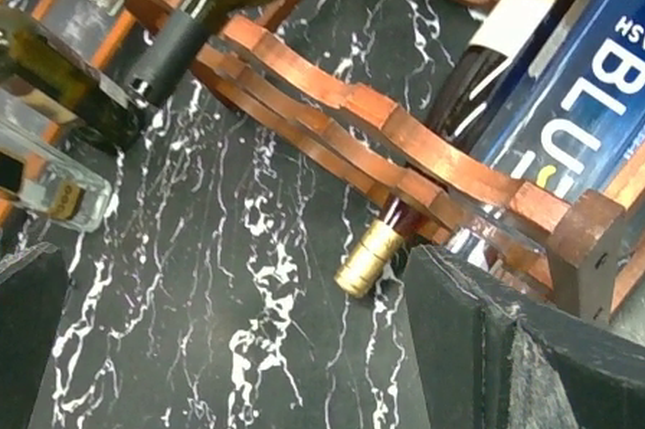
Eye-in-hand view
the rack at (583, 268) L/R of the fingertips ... Right
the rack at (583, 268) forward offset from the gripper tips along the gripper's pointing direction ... 4 cm
